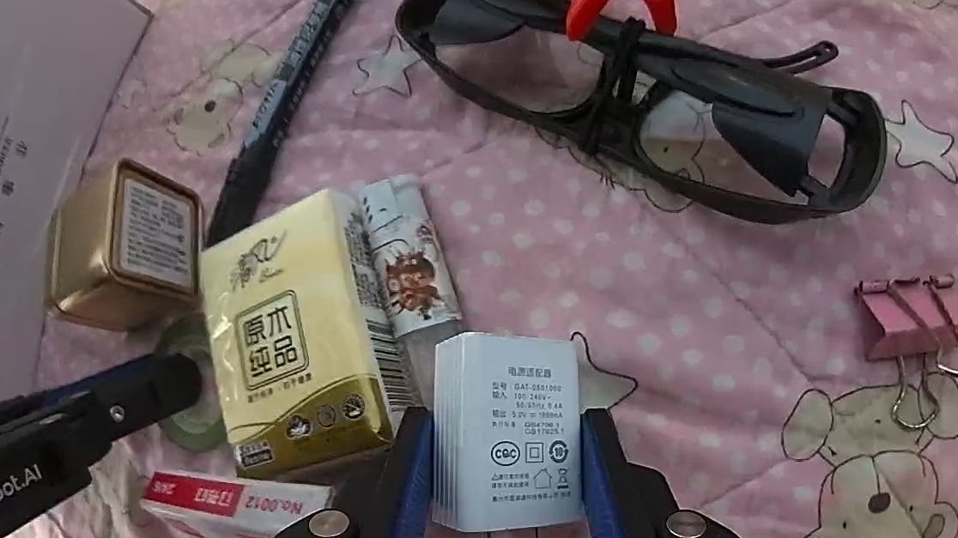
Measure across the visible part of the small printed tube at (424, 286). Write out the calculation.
Physical size ≈ 1.9 cm
Opposite edges: (385, 297), (451, 279)
Size in the image = √((451 − 385)² + (297 − 279)²) = 68 px
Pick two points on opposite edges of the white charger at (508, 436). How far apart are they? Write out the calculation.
Physical size ≈ 4.1 cm
Opposite edges: (508, 335), (508, 529)
Size in the image = 529 − 335 = 194 px
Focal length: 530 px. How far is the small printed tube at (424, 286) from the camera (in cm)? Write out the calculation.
Distance = focal length × physical size ÷ size in the image = 530 × 1.9 ÷ 68 = 14.8 cm
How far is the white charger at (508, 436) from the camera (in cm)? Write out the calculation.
Distance = focal length × physical size ÷ size in the image = 530 × 4.1 ÷ 194 = 11.2 cm
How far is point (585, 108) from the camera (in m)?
0.148
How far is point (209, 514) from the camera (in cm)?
11.7
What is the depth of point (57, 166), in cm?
20.3
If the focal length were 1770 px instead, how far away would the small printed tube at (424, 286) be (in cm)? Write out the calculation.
Distance = focal length × physical size ÷ size in the image = 1770 × 1.9 ÷ 68 = 49.5 cm
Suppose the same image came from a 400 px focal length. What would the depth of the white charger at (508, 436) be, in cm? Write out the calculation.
Distance = focal length × physical size ÷ size in the image = 400 × 4.1 ÷ 194 = 8.5 cm
